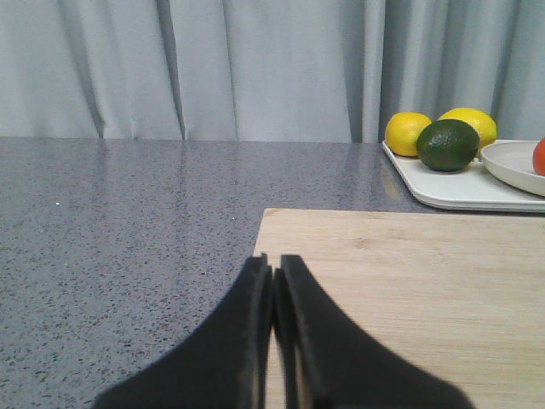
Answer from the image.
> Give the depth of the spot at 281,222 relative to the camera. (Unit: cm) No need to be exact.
35cm
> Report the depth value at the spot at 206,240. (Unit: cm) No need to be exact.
36cm
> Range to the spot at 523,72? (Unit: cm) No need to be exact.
68cm
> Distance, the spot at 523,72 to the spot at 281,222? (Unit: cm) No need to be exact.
55cm
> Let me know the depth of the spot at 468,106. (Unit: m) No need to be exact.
0.68m
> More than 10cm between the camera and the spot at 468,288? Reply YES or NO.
YES
